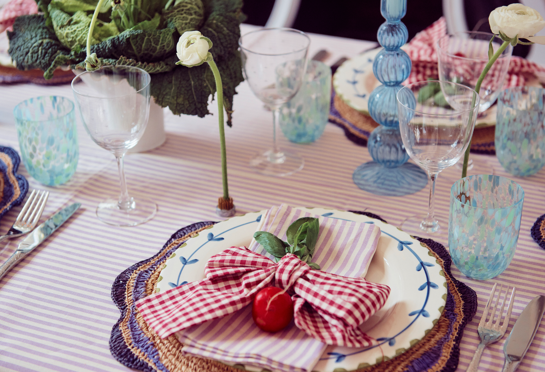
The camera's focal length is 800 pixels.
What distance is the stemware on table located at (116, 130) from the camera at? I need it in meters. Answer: 0.92 meters
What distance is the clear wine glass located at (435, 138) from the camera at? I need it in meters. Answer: 0.87 meters
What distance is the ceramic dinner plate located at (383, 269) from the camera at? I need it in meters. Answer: 0.82 meters
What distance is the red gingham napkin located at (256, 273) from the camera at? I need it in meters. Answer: 0.76 meters
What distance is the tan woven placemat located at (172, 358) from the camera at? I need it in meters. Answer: 0.74 meters
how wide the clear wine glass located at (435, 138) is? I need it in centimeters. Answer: 7 centimeters
